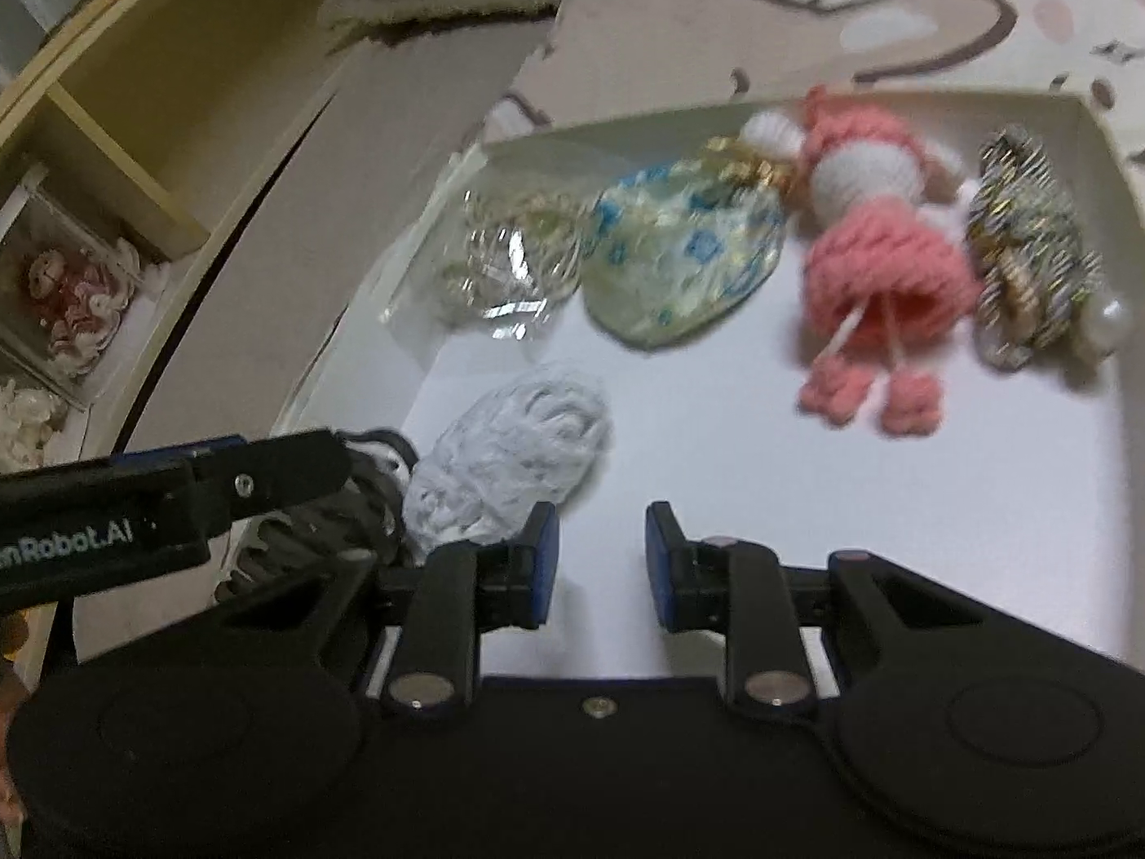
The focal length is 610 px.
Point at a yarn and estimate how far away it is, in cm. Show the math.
Position in the image: (510, 460)
Opposite edges: (409, 537), (600, 390)
Apparent span = √((600 − 409)² + (537 − 390)²) = 241 px
Real span ≈ 8.2 cm
Distance from the camera = focal length × real span ÷ apparent span = 610 × 8.2 ÷ 241 = 20.8 cm
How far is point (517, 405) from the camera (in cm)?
19.8
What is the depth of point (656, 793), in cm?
4.3
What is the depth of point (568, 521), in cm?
21.9
